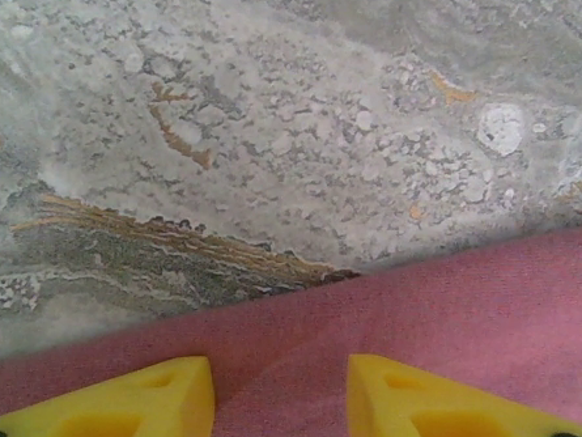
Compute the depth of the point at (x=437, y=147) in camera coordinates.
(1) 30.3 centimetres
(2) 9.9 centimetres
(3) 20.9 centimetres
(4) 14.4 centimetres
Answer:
(2) 9.9 centimetres
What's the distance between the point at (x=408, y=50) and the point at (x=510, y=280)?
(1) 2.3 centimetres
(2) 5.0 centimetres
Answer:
(2) 5.0 centimetres
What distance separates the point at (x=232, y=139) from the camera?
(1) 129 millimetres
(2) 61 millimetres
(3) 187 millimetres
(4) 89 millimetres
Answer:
(4) 89 millimetres
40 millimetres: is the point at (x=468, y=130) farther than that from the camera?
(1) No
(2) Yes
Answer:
(2) Yes
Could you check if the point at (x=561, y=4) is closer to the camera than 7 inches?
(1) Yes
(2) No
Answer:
(1) Yes
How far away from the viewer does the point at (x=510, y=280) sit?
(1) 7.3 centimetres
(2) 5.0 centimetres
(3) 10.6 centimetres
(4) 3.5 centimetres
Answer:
(3) 10.6 centimetres
